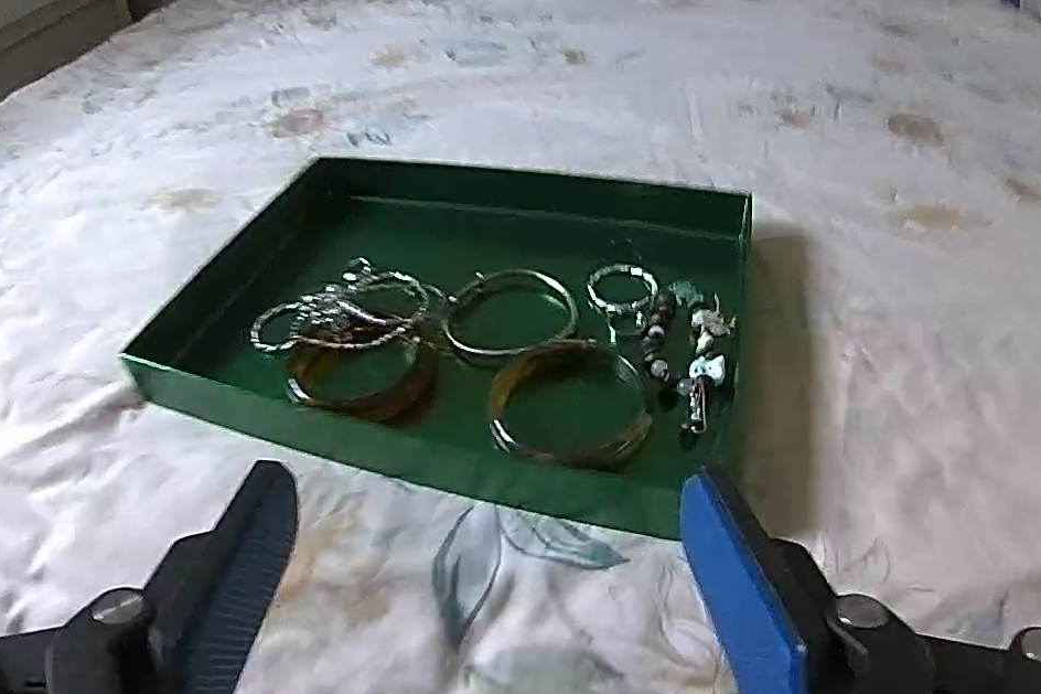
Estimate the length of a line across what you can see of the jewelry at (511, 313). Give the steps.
True size: about 7.4 cm
Edges: (441, 326), (576, 302)
Apparent size = sqrt((576 - 441)^2 + (326 - 302)^2) = 137 px
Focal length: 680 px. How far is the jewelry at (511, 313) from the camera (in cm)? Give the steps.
Distance = focal length * true size / apparent size = 680 * 7.4 / 137 = 36.7 cm
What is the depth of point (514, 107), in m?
0.59
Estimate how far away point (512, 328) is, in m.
0.36
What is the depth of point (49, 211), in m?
0.55
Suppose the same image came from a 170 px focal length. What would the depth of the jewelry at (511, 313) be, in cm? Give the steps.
Distance = focal length * true size / apparent size = 170 * 7.4 / 137 = 9.2 cm
